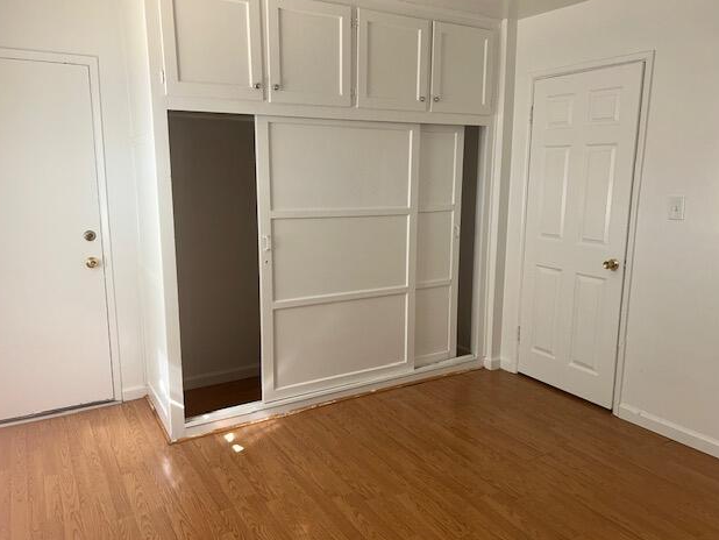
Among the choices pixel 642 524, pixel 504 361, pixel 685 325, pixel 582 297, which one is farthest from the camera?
pixel 504 361

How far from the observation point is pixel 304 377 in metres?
3.22

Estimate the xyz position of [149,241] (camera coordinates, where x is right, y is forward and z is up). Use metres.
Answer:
(-1.15, 2.95, 0.16)

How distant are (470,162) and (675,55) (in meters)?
1.64

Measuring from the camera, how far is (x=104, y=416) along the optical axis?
3162mm

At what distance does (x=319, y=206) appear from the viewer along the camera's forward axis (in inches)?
122

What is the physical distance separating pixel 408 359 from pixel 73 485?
2028 millimetres

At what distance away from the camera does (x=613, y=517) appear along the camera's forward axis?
7.44ft

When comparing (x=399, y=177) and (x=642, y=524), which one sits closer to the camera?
(x=642, y=524)

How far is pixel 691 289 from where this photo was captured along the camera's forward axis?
275 cm

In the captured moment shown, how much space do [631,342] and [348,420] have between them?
1.66 meters

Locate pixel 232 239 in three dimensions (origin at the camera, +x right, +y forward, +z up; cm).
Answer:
(-95, 402, 23)

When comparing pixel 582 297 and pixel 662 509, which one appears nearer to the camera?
pixel 662 509

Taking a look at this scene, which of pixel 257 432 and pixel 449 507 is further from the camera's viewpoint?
pixel 257 432

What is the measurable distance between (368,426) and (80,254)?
1.92 m

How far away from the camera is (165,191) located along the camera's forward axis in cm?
264

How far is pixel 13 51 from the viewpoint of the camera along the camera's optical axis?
280 cm

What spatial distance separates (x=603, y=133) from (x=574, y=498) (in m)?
1.97

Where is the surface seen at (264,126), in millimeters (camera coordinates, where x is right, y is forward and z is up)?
(-500, 2850, 758)

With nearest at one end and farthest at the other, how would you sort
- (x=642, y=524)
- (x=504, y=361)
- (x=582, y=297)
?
(x=642, y=524)
(x=582, y=297)
(x=504, y=361)

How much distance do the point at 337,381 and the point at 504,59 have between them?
2.35 m

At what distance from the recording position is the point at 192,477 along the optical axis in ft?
8.29

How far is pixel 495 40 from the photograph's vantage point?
11.5ft
